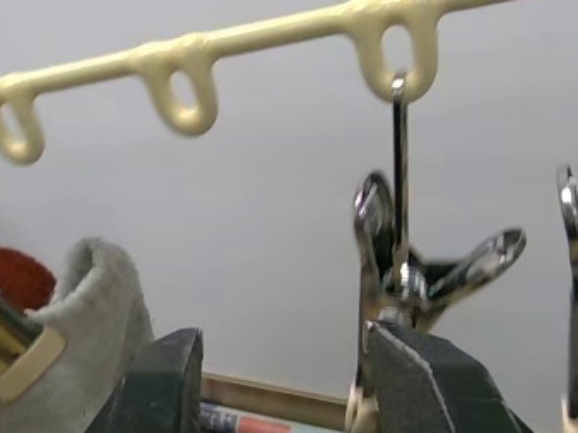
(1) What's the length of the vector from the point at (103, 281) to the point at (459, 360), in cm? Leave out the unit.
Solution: 12.1
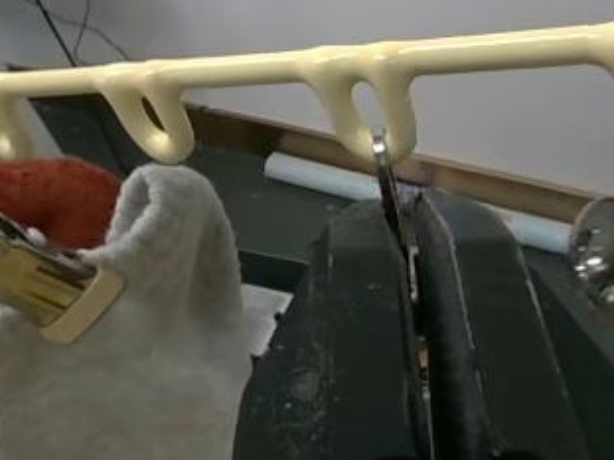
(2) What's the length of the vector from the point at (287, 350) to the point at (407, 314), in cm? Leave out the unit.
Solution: 1.2
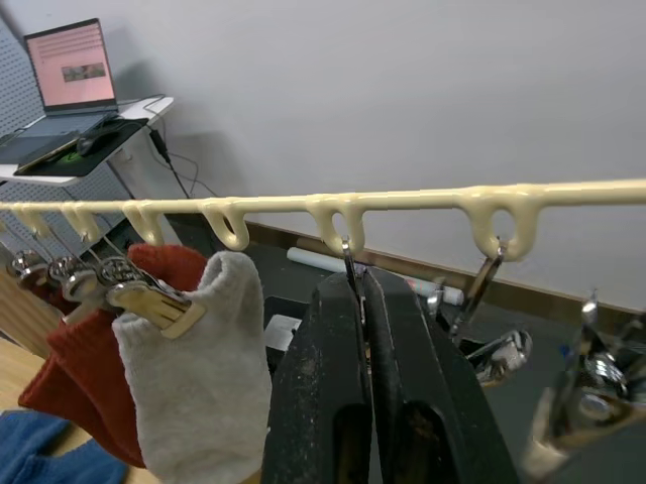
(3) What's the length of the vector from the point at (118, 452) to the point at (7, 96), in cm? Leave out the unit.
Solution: 157.4
